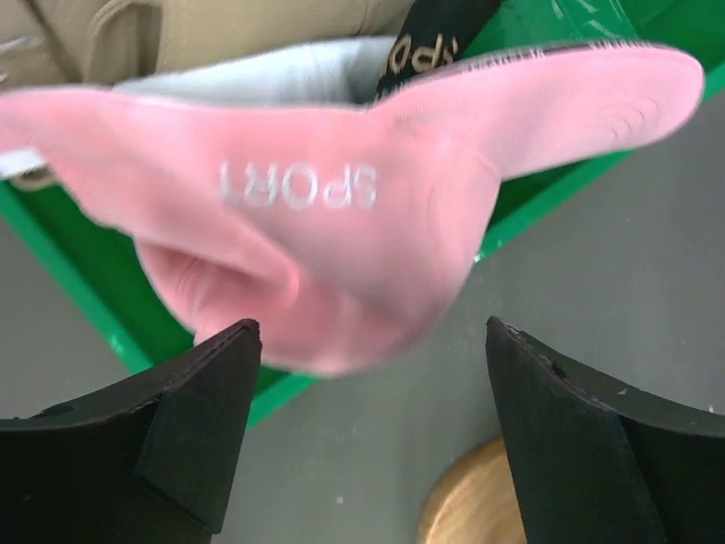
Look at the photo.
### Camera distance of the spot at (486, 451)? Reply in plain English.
29.7 cm from the camera.

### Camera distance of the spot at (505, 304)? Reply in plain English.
29.6 cm from the camera.

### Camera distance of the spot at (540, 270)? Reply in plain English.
29.6 cm from the camera.

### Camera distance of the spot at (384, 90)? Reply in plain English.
14.2 cm from the camera.

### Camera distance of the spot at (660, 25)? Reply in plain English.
26.7 cm from the camera.

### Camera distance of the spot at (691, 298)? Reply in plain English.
31.0 cm from the camera.

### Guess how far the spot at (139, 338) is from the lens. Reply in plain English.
Somewhere near 21.9 cm.

